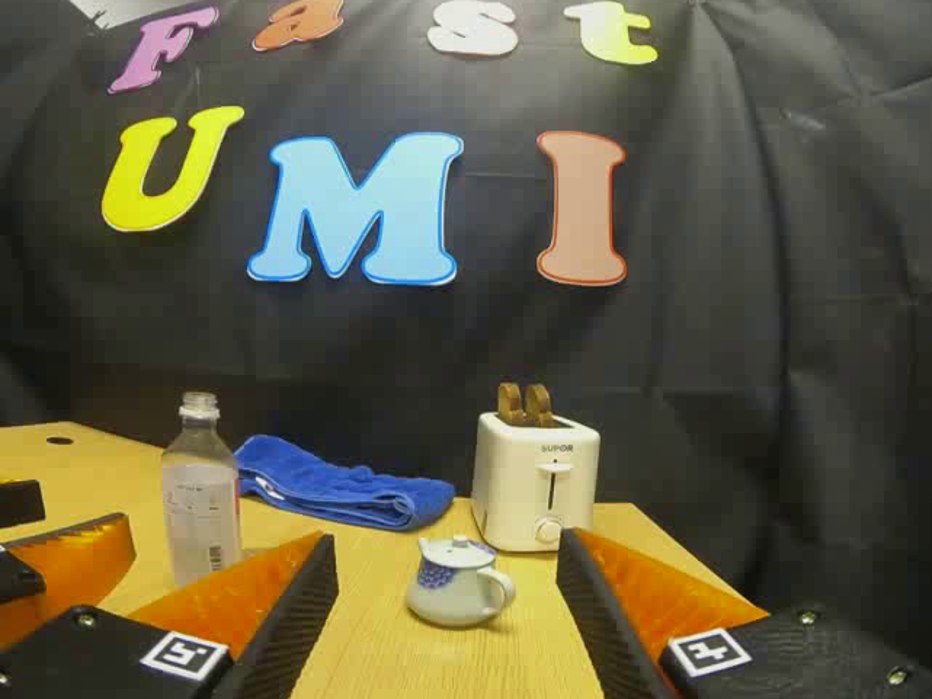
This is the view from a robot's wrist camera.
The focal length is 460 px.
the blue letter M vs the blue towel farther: the blue letter M
